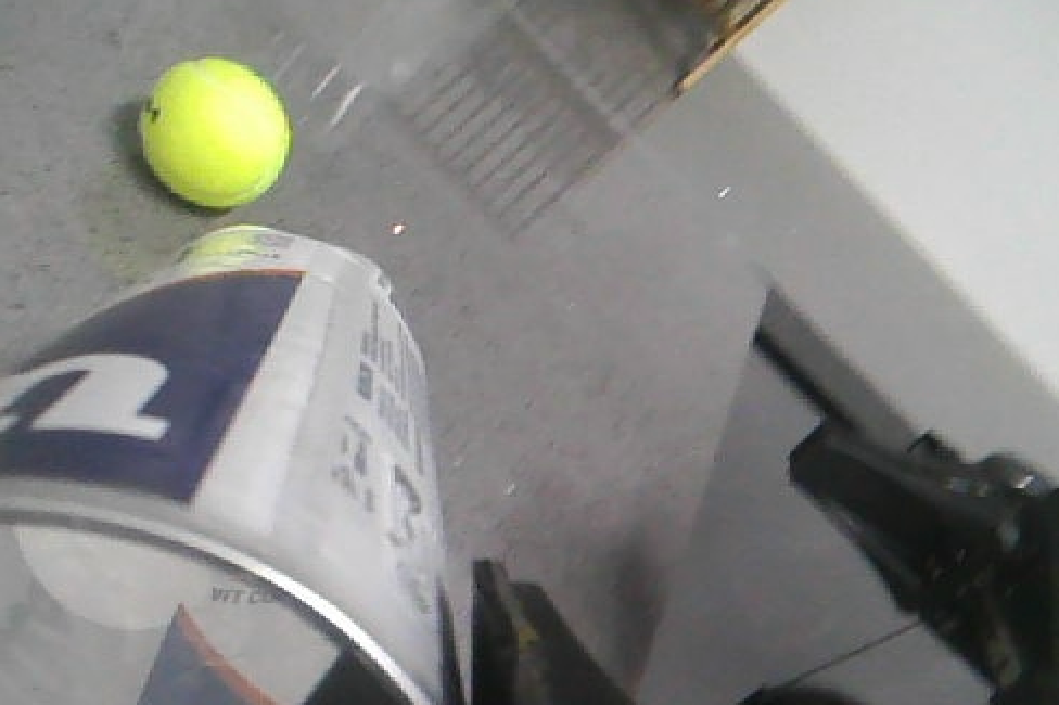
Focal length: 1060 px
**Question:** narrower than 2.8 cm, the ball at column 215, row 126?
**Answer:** No

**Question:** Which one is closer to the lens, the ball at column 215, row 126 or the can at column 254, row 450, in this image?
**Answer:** The can is closer.

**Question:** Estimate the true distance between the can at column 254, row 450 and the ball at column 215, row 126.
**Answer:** My estimate is 38.5 cm.

